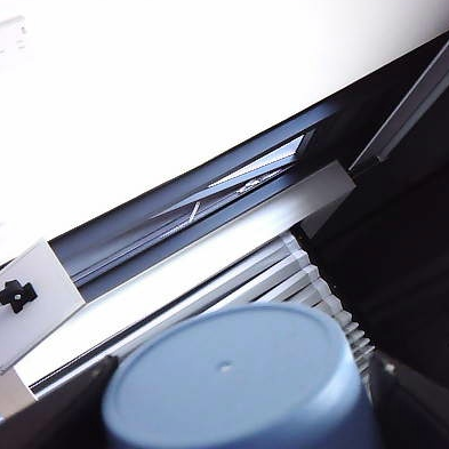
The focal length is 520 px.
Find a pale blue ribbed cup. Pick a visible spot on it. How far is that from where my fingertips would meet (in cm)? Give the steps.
Where the fingertips would meet: pixel (243, 371), depth ≈ 13.3 cm
Pale blue ribbed cup: pixel (239, 421), depth ≈ 9.5 cm
Ahead = object depth - fingertip depth = 9.5 - 13.3 = -3.8 cm
Right of the fingertips ≈ -0.1 cm
Down from the fingertips ≈ 0.1 cm
Distance = √(ahead² + right² + down²) = √((-3.8)² + (-0.1)² + 0.1²) = 3.8 cm
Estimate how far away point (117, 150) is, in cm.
127.0
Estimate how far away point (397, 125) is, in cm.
256.7
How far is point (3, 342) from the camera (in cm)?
111.8
